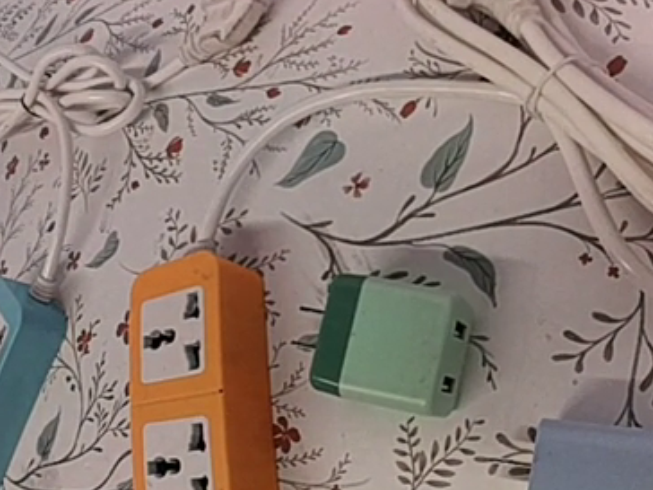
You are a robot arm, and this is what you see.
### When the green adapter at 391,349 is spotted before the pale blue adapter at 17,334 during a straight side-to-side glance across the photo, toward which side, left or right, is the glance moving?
Left

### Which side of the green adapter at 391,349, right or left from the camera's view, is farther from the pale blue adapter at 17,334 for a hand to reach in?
Right

